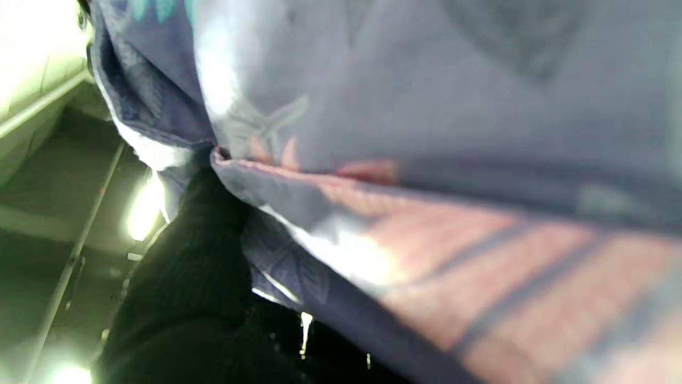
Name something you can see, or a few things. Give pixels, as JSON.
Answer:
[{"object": "pillowcase", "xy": [373, 160]}]

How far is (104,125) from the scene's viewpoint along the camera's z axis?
12.415ft
